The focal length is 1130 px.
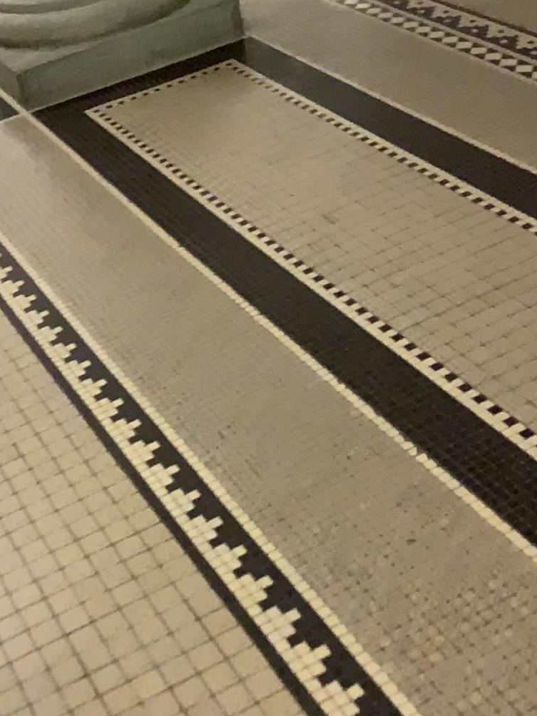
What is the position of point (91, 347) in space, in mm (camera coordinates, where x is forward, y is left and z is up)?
(2218, 349, 21)

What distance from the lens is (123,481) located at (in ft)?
6.16

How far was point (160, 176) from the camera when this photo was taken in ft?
9.23

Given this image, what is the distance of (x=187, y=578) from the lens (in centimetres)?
168

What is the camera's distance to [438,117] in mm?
2885

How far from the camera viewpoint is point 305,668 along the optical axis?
1.50 m

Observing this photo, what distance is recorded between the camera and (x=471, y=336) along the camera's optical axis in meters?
2.09

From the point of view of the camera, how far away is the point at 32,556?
1.76 metres

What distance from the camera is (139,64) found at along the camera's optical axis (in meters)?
3.40

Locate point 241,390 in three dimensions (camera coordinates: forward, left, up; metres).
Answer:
(2.04, 0.05, -0.06)

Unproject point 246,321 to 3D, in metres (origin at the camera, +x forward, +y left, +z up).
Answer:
(2.23, 0.04, 0.07)

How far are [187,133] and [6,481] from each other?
137 cm

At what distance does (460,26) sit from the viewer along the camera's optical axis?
3.40 metres

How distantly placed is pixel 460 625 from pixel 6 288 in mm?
1361
